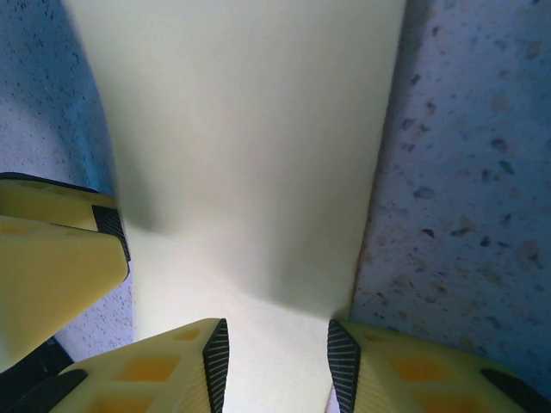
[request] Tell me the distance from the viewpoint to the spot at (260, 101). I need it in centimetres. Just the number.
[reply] 7.9
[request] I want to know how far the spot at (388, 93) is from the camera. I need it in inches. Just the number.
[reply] 2.5
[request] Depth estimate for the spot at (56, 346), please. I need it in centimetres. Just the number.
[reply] 37.6
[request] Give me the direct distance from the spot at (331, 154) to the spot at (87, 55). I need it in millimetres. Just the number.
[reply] 114
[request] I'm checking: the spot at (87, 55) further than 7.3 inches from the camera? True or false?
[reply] False
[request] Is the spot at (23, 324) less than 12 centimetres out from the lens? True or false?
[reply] True
